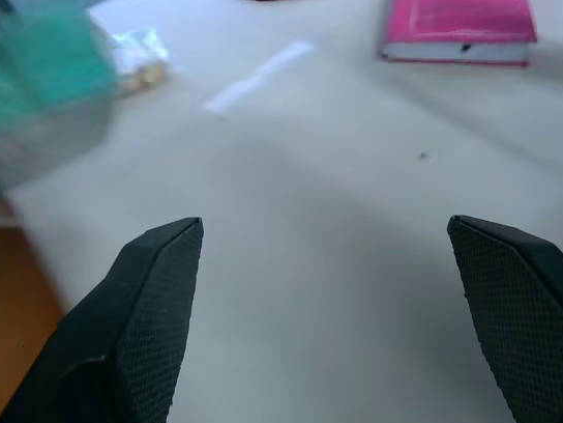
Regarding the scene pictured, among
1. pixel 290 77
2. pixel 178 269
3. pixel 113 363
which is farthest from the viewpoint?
pixel 290 77

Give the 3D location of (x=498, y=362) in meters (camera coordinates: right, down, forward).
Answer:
(0.042, 0.029, 0.079)

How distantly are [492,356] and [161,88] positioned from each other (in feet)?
1.448

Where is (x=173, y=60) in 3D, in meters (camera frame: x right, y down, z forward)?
(-0.128, -0.179, 0.482)

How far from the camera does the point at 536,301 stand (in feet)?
0.220

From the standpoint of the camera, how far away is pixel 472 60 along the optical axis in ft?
1.377

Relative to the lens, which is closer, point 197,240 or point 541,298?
point 541,298

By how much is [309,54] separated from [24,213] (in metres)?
0.331

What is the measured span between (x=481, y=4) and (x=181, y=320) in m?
0.501

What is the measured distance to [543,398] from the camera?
0.215ft

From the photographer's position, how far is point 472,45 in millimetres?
412

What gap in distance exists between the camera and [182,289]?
3.29 inches

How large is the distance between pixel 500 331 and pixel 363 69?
1.301 ft

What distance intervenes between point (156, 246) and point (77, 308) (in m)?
0.018

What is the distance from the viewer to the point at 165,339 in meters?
0.073

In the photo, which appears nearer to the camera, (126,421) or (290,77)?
(126,421)

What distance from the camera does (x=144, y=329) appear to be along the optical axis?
65mm

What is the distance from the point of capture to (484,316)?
3.32 inches

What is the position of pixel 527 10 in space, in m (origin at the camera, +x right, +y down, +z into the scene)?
(0.260, -0.212, 0.417)

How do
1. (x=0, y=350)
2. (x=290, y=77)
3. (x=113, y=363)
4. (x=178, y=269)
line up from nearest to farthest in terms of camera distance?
(x=113, y=363), (x=178, y=269), (x=0, y=350), (x=290, y=77)

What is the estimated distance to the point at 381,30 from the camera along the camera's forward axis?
0.470 metres
